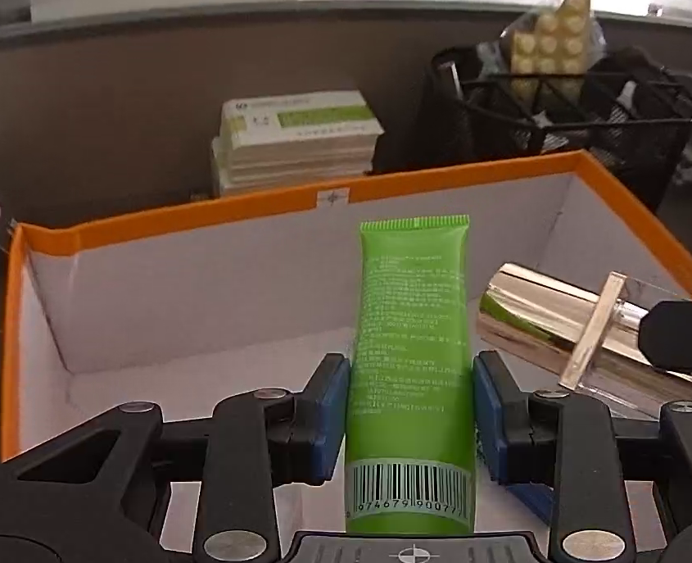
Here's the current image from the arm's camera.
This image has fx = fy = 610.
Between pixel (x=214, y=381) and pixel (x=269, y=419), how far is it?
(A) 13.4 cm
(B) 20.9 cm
(B) 20.9 cm
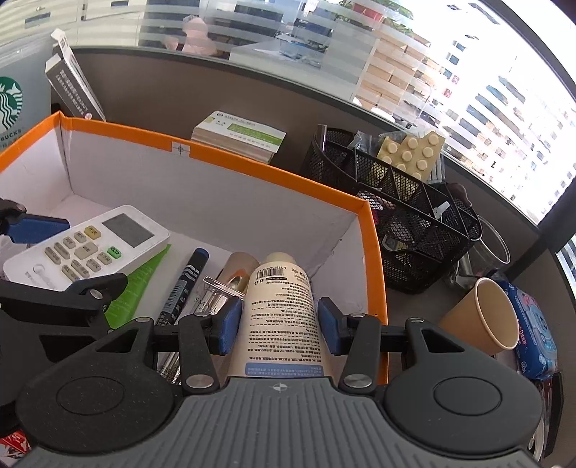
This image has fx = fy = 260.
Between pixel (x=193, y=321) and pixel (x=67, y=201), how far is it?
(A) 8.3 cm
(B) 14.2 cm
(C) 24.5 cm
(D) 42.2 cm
(C) 24.5 cm
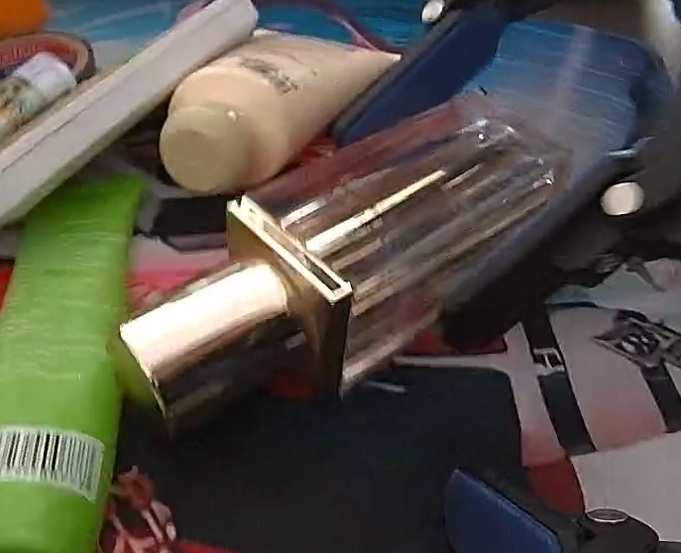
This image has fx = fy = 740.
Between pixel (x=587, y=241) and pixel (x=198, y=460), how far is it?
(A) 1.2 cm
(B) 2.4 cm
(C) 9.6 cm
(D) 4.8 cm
(C) 9.6 cm
